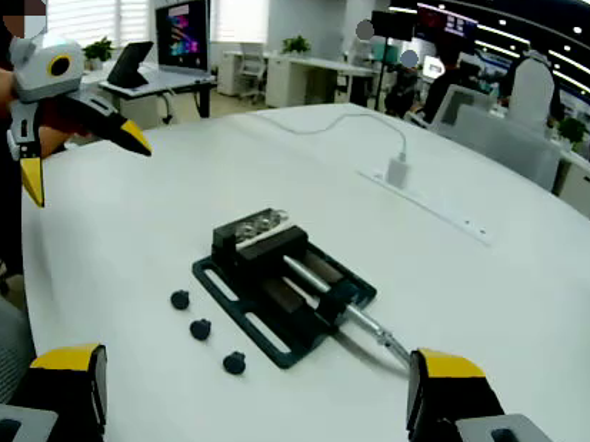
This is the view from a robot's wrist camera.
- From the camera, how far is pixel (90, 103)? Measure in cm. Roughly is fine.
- 26 centimeters.
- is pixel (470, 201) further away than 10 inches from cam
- Yes.
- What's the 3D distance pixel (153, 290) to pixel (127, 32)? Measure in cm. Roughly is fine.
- 458 centimeters.
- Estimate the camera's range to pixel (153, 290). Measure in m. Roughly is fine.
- 0.27 meters.
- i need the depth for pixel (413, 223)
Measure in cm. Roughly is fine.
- 46 centimeters.
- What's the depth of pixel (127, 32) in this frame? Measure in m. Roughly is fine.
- 3.21 meters.
